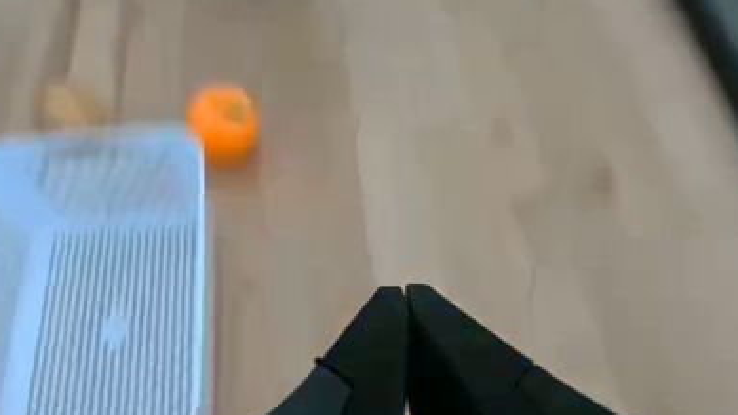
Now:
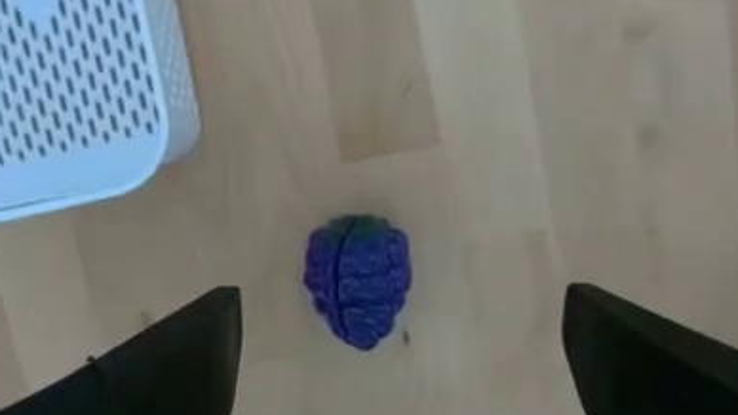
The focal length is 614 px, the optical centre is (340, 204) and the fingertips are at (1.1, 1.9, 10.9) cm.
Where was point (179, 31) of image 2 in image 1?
[212, 352]
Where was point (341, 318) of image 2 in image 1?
out of view
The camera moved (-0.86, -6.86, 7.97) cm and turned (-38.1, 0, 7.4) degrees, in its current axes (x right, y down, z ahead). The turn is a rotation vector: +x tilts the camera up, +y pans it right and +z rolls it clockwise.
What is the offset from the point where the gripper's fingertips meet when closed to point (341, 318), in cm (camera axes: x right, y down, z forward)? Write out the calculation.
In image 1: out of view, so can't triangulate
Depth by eye: about 26.6 cm
Right of the camera = (x - centre x) * depth / focal length = (341 - 340) * 26.6 / 614 = 0.0 cm
Down from the camera = (y - centre y) * depth / focal length = (318 - 204) * 26.6 / 614 = 4.9 cm
From the fingertips = (right, down, depth) - fingertips = (0.0, 4.9, 26.6) - (1.1, 1.9, 10.9) = (-1.1, 3.0, 15.7) cm
Between the fingers? no
